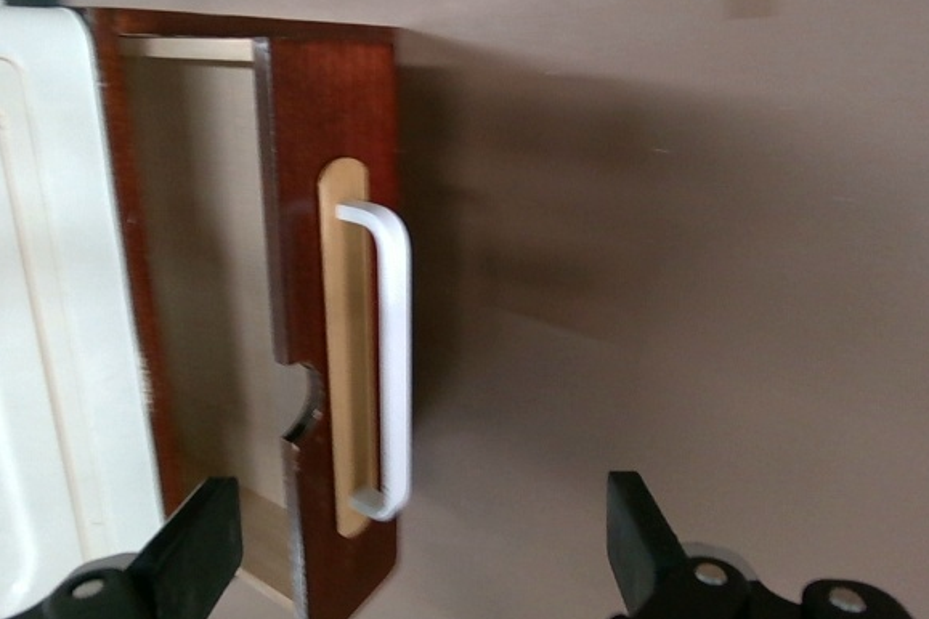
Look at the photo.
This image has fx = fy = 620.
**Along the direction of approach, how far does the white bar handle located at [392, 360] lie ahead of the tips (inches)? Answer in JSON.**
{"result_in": 5.4}

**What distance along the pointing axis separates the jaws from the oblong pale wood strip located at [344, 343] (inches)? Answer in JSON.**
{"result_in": 5.5}

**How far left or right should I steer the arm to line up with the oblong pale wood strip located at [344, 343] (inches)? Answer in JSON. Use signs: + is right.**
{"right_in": -1.8}

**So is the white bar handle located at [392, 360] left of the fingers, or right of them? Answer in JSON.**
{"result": "left"}

